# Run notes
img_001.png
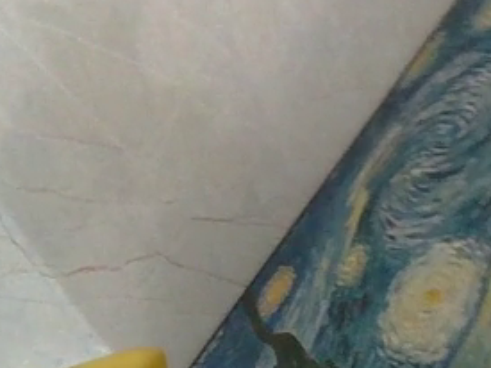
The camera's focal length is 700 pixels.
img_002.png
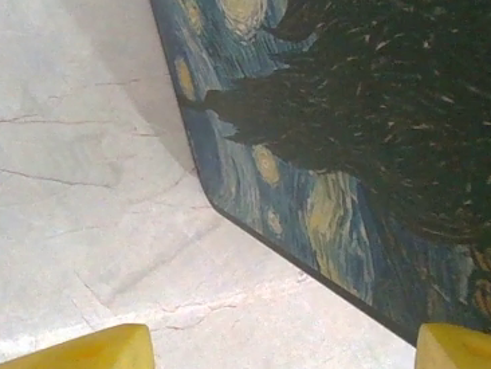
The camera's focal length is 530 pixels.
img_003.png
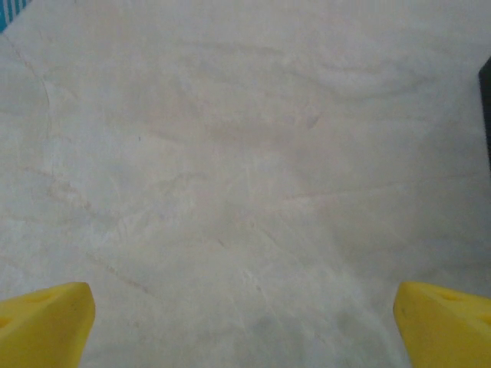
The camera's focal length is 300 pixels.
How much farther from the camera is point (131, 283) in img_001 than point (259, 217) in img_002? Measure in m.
0.057 m
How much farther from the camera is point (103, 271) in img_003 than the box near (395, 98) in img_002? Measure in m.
0.052 m
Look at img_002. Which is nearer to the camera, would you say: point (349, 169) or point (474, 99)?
point (474, 99)
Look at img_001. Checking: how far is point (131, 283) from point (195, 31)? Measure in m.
0.085 m
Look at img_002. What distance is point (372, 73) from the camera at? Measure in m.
0.097 m
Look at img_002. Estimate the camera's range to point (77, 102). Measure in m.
0.212 m
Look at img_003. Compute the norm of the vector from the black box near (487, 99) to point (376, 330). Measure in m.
0.147 m
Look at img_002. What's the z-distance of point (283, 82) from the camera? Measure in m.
0.130 m
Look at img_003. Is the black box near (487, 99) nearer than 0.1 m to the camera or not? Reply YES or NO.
NO
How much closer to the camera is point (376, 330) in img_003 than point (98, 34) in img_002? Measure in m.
0.085 m
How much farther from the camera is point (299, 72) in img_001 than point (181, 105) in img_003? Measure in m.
0.044 m
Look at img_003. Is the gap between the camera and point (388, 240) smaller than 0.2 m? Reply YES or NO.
YES
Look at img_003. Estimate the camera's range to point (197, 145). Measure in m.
0.177 m
